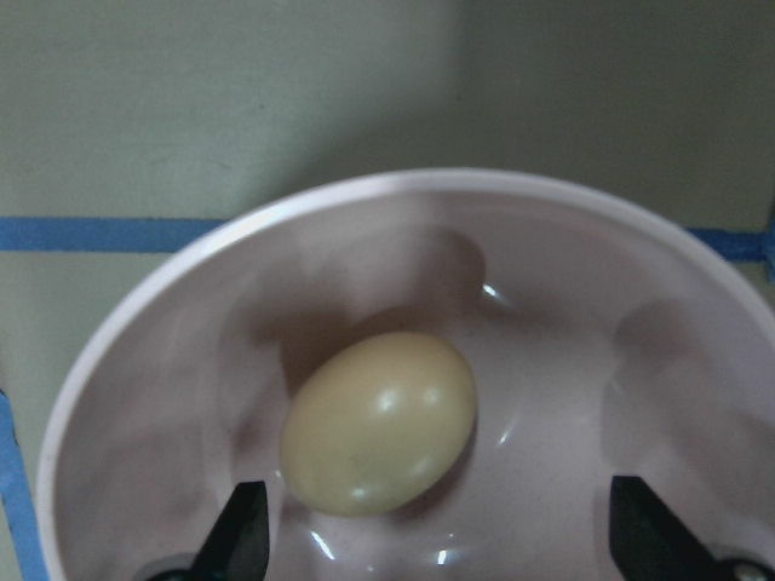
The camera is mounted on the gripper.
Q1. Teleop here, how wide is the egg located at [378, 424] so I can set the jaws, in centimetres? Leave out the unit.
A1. 5.5

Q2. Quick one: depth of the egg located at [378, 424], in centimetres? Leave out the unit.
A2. 13.6

